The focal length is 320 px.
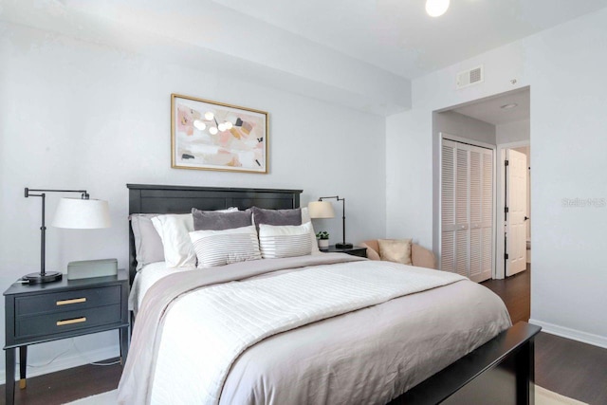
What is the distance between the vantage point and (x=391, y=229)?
450 centimetres

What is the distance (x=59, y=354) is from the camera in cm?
237

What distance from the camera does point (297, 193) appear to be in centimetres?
350

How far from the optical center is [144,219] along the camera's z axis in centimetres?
249

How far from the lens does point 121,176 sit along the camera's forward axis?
8.59 ft

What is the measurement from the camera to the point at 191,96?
9.63ft

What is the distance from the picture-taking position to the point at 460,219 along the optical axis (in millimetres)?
4535

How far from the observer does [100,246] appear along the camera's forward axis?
2533mm

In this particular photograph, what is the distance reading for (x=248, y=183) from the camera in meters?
3.29

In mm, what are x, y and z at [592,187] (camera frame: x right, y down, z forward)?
(2500, -131, 2795)

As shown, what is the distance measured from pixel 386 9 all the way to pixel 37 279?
10.7ft

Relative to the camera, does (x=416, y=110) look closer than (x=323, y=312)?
No

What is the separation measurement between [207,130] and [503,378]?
2814mm

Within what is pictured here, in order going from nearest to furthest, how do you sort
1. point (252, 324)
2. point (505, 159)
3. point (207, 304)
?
point (252, 324), point (207, 304), point (505, 159)

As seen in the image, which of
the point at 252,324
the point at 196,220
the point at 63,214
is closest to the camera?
the point at 252,324

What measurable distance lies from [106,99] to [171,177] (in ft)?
2.55

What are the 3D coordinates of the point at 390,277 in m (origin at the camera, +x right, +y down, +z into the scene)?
(0.51, 0.44, 1.89)

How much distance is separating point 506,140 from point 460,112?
1.22 meters

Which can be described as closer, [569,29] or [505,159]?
[569,29]

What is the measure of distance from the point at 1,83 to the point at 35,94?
0.18 m

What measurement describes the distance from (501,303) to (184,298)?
1685mm

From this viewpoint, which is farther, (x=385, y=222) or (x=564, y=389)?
(x=385, y=222)

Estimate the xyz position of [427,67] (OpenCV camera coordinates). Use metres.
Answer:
(1.48, -1.62, 3.87)
